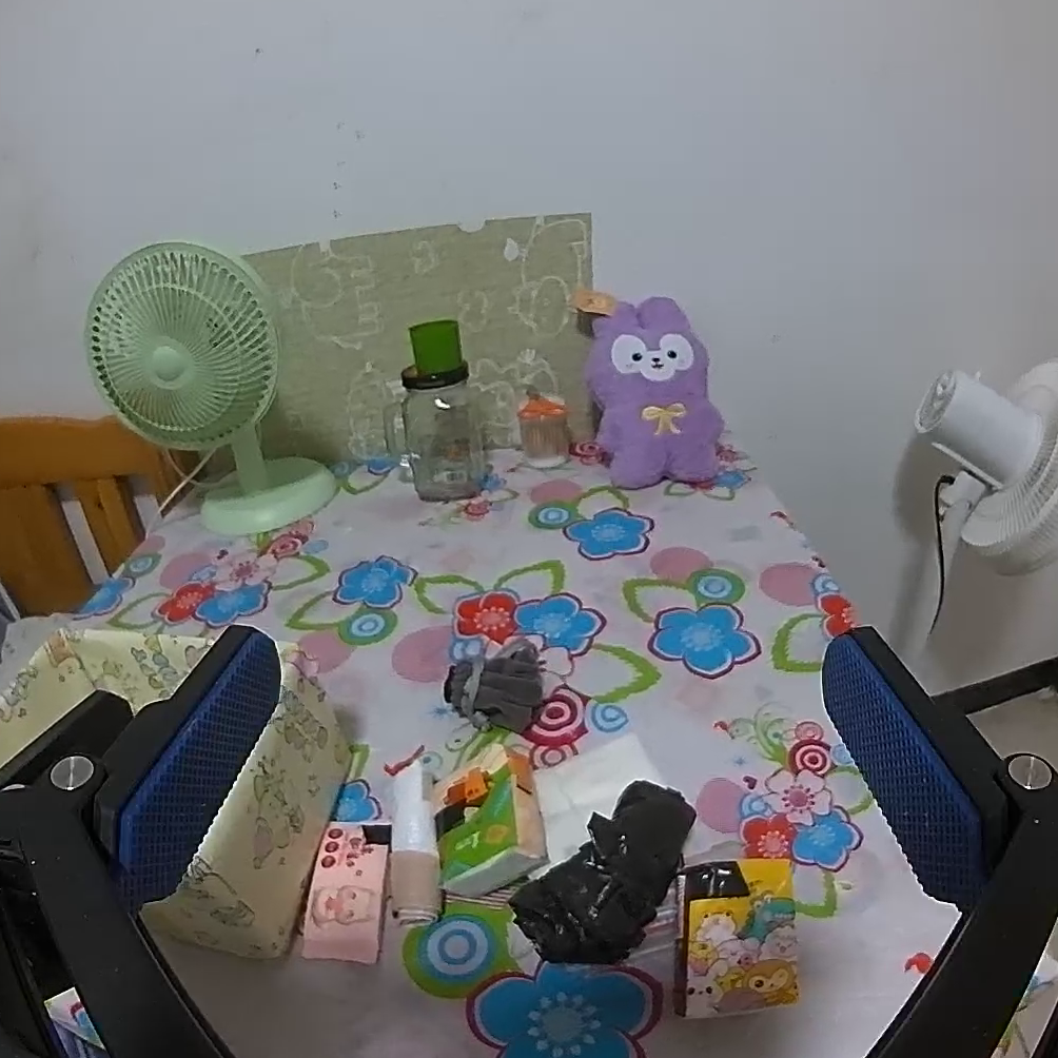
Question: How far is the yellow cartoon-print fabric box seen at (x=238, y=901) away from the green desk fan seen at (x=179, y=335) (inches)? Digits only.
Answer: 19.6

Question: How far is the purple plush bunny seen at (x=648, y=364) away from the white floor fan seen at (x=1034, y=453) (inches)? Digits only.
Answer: 19.7

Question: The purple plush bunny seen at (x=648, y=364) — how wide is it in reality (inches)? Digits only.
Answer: 4.8

